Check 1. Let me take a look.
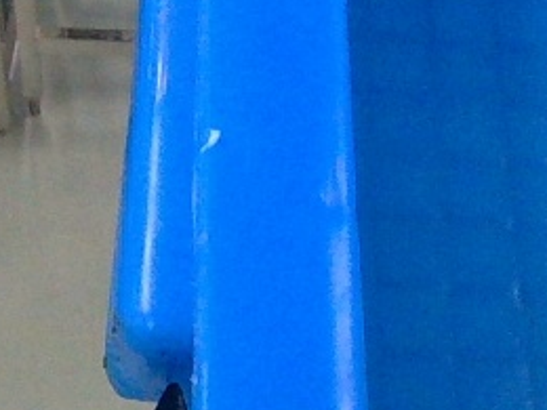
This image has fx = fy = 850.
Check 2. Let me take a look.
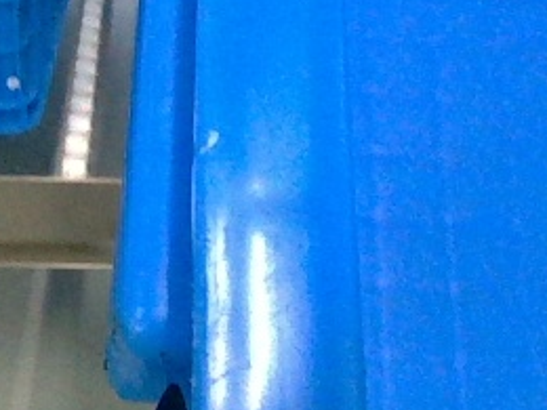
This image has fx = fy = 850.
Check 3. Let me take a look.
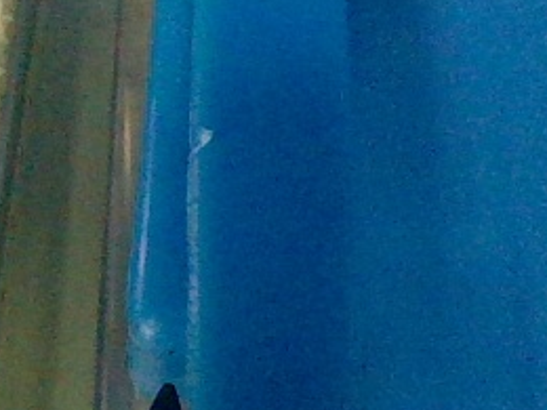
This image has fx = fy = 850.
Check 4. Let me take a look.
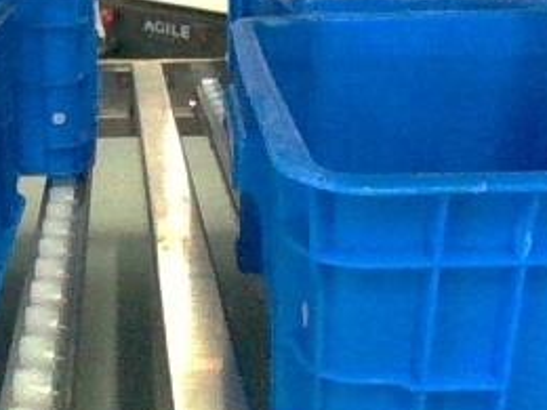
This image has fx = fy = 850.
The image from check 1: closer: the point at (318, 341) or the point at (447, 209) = The point at (318, 341).
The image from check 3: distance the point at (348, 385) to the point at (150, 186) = 3.4 centimeters.
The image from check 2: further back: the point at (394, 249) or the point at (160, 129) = The point at (394, 249).
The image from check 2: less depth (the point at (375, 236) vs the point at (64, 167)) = The point at (375, 236).
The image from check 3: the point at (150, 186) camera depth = 9.1 centimeters.
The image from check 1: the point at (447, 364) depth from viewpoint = 24.5 centimeters.
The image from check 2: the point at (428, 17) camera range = 29.8 centimeters.
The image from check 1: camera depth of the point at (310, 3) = 8.6 centimeters.
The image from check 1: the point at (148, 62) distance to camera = 8.8 centimeters.
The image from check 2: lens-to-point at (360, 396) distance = 7.7 centimeters.
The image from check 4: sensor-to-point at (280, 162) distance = 29.3 centimeters.
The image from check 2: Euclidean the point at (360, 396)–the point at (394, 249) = 18.1 centimeters.
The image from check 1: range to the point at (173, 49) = 8.6 centimeters.
